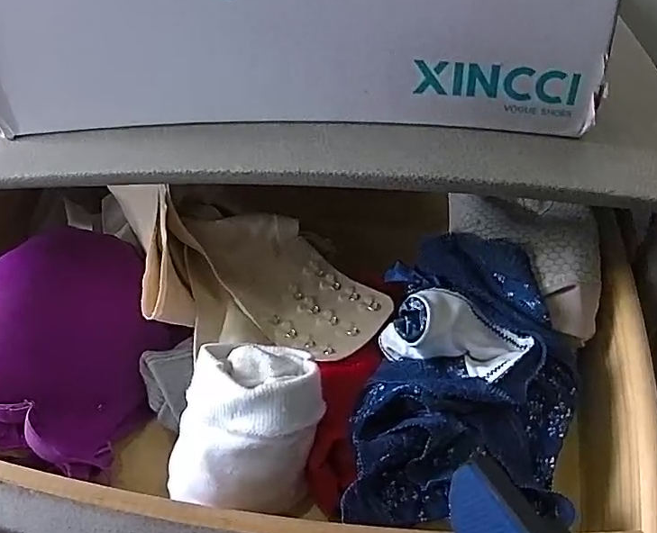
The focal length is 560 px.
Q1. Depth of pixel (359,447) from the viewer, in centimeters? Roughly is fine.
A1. 22 cm

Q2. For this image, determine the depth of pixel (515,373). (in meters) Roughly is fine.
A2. 0.24 m

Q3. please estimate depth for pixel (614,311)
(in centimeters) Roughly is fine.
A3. 27 cm

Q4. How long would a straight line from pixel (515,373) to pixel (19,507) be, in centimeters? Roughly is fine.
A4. 21 cm

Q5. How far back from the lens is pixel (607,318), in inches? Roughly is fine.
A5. 11 in

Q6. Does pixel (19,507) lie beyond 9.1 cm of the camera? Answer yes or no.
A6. Yes

